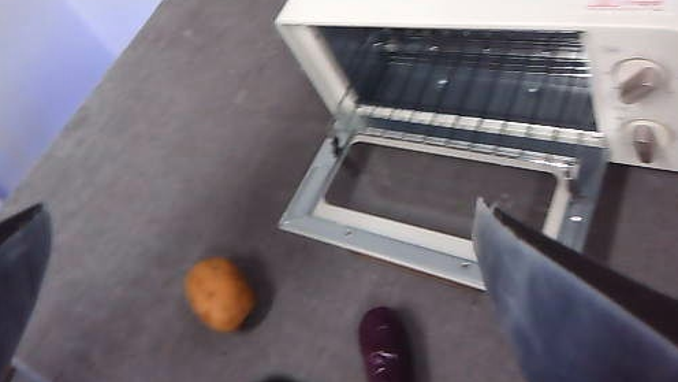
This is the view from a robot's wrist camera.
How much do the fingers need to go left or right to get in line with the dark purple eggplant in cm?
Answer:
1.1 centimeters right
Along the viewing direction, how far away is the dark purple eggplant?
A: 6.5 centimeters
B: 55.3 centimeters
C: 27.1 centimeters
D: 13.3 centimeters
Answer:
A
